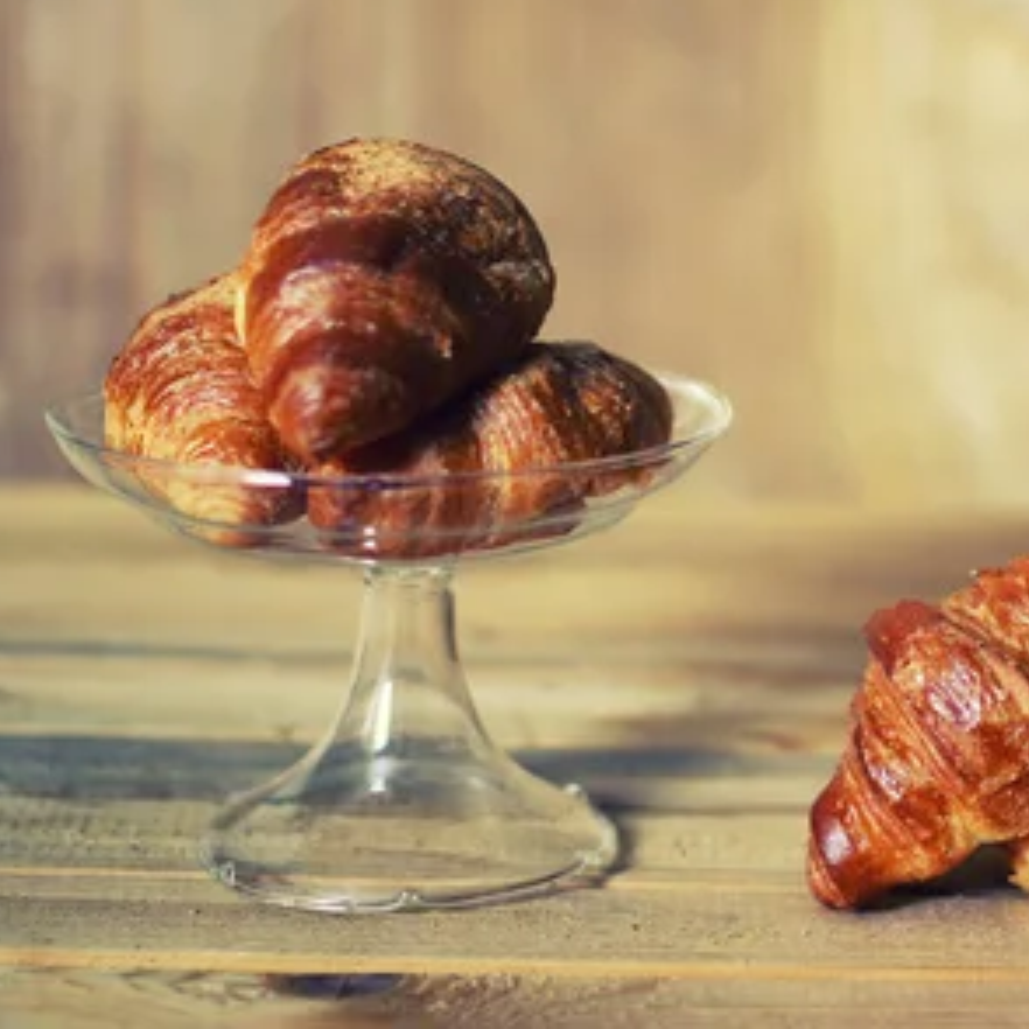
What's the depth to the spot at <621, 722>? Tell me briefly. -> About 83.4 cm.
The glass pedestal dish near <407, 670> is how far from the camera? Answer in a sentence. -> It's about 78.8 cm away.
The spot at <131, 610> is how far from the croissant near <995, 712>? Tell me briefly. -> Around 27.3 cm, point to point.
